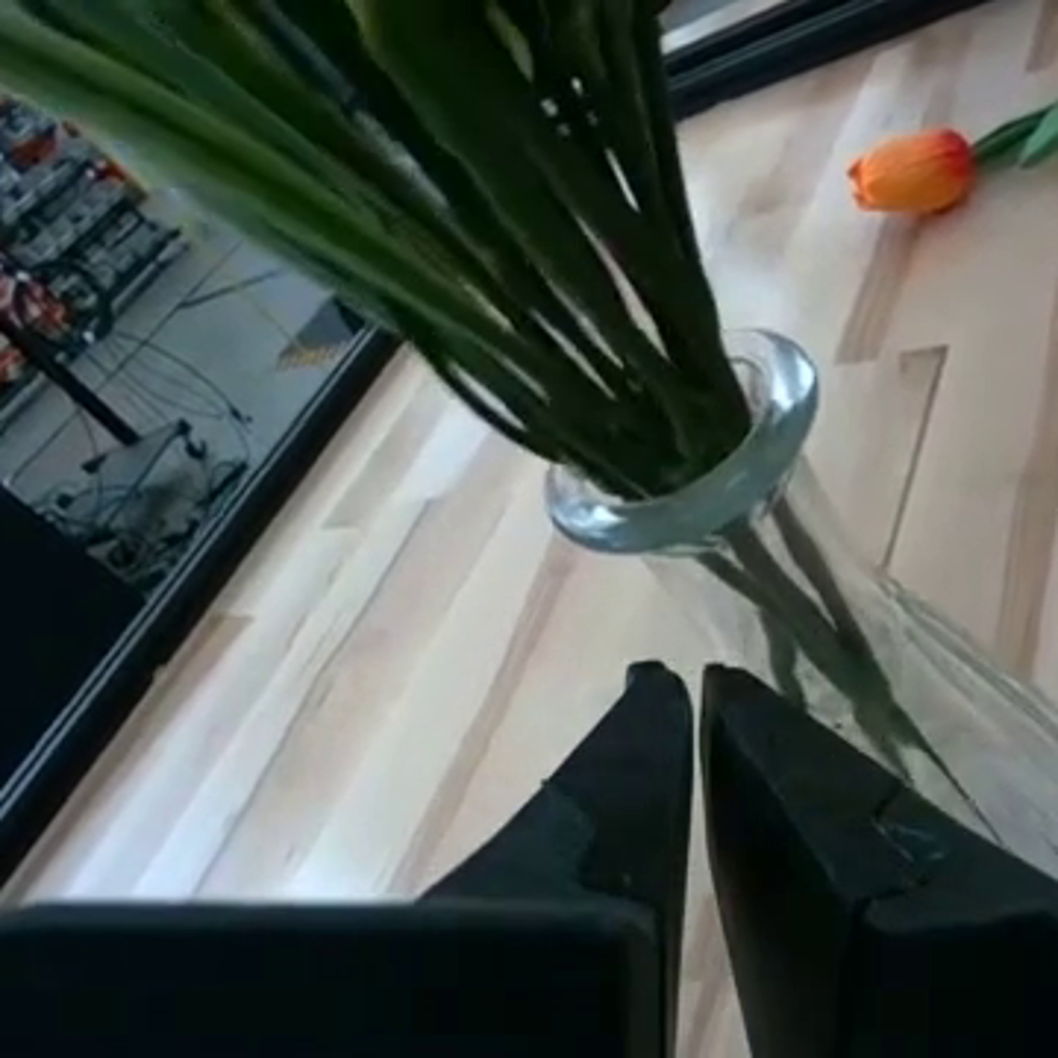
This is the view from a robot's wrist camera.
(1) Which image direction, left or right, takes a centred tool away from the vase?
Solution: Left
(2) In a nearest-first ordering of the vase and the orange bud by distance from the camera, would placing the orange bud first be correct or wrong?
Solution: Wrong
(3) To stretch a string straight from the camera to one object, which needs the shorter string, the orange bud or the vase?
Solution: The vase
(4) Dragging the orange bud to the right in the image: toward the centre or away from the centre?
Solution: Away from the centre
